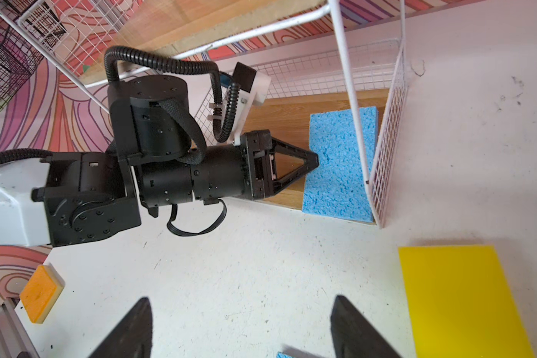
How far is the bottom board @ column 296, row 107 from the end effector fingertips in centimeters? 37.9 centimeters
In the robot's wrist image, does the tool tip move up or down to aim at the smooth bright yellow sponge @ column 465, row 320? Down
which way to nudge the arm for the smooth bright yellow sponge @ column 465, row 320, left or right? Right
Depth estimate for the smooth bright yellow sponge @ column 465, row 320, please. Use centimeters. 19.9 centimeters
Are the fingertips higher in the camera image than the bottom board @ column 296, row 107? No
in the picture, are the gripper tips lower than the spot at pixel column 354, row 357 No
